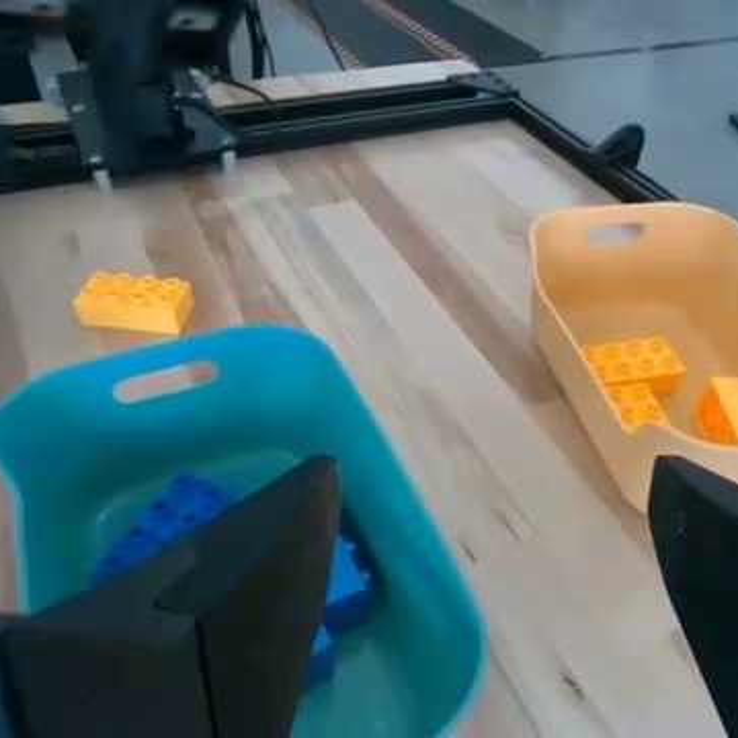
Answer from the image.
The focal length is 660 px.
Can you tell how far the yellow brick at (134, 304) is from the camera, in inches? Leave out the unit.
16.3
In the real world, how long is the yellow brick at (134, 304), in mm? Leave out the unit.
69
